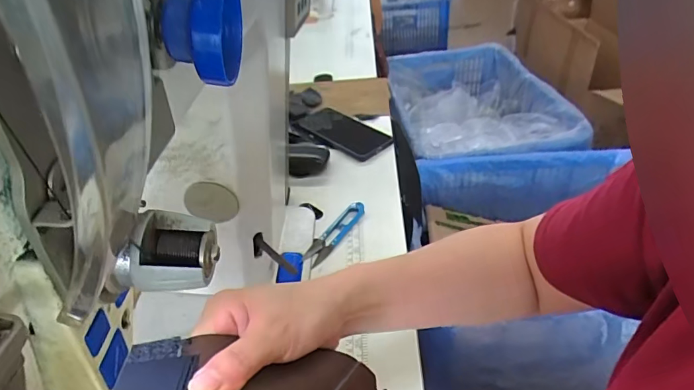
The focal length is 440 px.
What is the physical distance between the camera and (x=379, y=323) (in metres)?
0.337

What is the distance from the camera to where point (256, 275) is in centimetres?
47.2

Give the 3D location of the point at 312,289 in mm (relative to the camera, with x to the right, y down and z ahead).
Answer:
(-23, 63, 292)

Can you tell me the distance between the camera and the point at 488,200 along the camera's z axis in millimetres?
1104

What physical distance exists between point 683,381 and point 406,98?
1592mm

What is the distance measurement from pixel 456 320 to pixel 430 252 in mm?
63

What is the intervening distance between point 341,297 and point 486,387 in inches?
22.15

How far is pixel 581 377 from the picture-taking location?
0.659m

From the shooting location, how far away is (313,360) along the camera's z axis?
0.939ft

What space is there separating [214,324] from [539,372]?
603 millimetres

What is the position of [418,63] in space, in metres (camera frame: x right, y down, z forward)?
(0.329, -0.612, 2.032)

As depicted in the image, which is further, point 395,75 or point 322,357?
point 395,75

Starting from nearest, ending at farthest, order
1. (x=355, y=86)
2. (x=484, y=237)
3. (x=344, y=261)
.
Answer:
(x=484, y=237), (x=344, y=261), (x=355, y=86)

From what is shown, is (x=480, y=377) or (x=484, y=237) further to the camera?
(x=480, y=377)

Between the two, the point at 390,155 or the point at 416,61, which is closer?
the point at 390,155

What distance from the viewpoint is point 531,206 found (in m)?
1.107

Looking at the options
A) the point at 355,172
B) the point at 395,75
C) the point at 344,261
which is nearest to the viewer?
the point at 344,261

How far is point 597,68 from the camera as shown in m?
1.451

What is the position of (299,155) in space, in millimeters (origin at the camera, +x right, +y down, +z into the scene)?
(-75, -63, 687)

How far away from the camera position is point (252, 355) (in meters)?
0.244

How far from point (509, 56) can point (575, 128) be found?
2.112 feet

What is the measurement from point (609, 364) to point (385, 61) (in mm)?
1370

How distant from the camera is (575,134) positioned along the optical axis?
1072 millimetres
